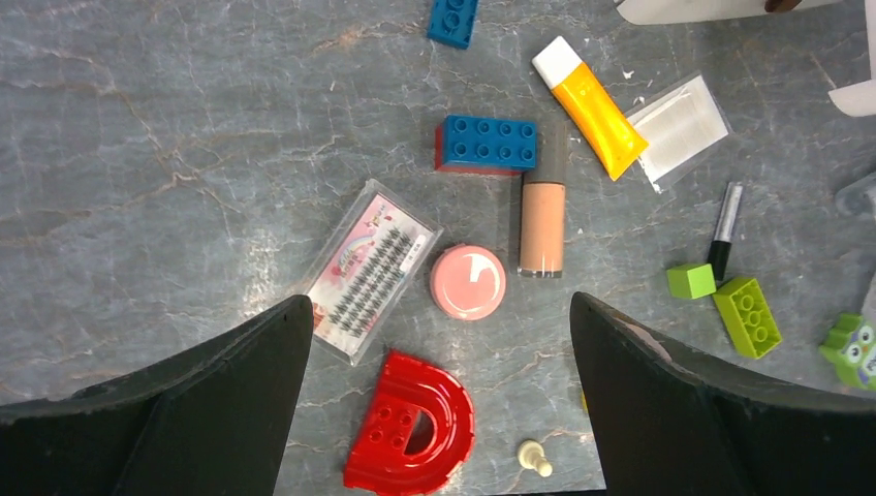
Compute the position of the pink disc relative to the camera in millimeters. Axis convention: x right, y down, z forward.
=> [16, 16, 323]
